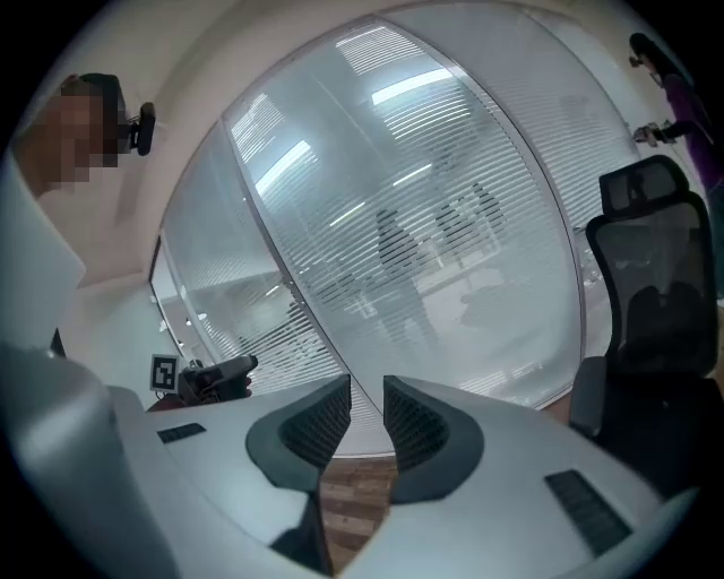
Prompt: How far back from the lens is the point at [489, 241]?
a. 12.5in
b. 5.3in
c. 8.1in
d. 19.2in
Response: d. 19.2in

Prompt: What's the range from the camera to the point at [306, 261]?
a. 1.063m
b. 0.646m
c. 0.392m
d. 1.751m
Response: b. 0.646m

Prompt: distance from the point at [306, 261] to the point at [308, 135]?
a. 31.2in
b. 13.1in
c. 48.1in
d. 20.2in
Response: d. 20.2in

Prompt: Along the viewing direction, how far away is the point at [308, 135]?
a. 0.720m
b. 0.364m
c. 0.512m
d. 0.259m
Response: c. 0.512m

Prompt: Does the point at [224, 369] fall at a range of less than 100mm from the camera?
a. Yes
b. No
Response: b. No

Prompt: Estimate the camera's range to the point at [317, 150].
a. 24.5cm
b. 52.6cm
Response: b. 52.6cm

